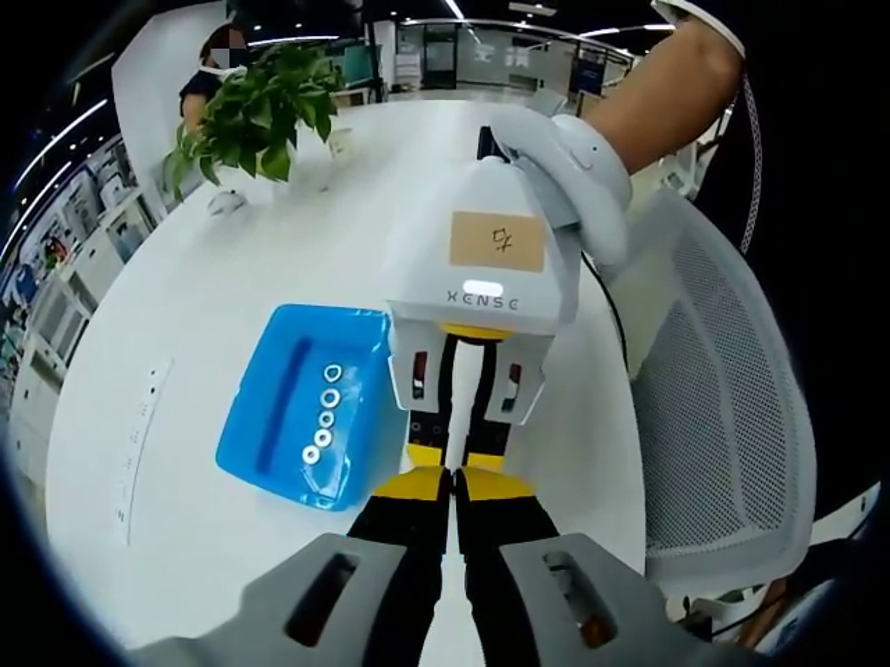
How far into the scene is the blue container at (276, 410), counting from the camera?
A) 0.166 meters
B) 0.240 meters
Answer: B
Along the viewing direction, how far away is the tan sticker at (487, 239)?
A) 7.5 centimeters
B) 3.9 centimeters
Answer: A
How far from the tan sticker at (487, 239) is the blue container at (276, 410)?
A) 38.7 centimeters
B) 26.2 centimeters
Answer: B
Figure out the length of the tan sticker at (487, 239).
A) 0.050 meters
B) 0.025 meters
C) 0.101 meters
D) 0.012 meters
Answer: B
